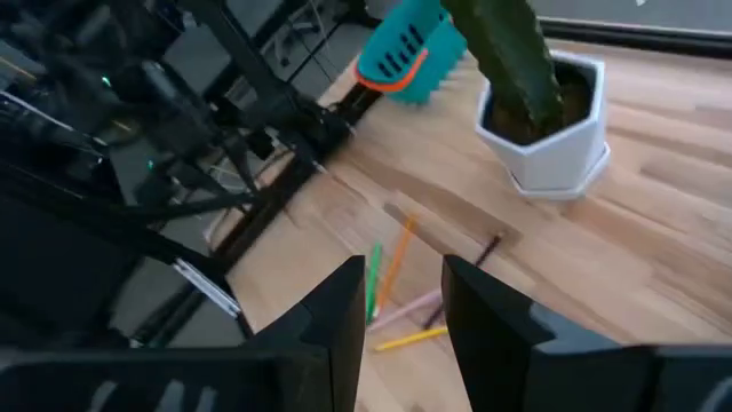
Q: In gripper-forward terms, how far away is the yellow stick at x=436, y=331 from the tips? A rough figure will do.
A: 30 centimeters
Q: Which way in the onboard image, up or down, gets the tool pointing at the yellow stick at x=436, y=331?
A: Down
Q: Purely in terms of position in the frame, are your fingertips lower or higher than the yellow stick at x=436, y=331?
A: Higher
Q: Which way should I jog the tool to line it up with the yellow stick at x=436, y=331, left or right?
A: Right
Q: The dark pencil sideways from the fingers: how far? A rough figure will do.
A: 15 centimeters right
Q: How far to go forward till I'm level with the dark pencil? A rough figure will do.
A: 35 centimeters
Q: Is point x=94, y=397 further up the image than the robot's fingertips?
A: No
